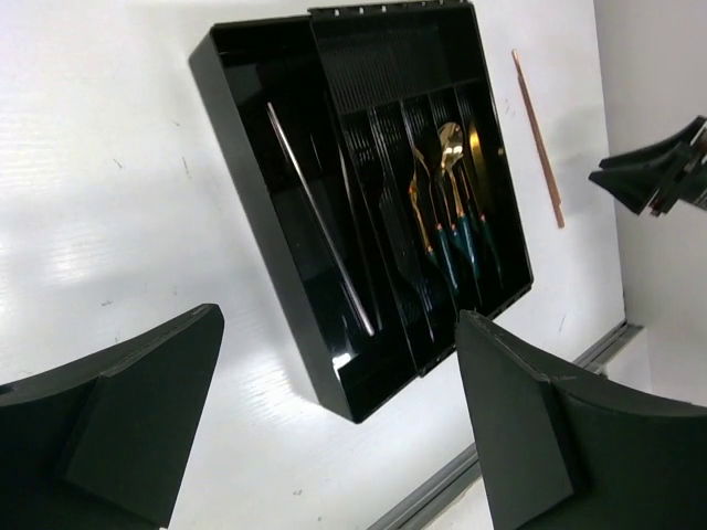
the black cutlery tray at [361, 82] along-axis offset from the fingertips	32 centimetres.
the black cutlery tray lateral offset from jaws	Right: 1 centimetre.
